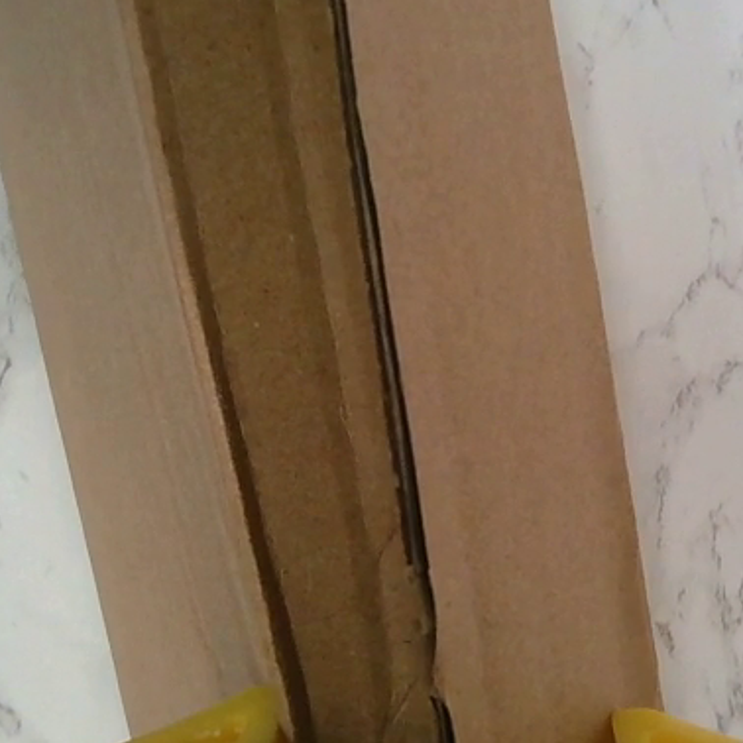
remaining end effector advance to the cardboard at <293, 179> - 1 centimeter
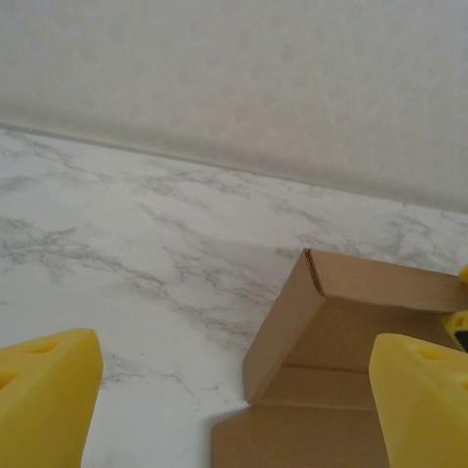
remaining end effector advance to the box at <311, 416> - 17 centimeters
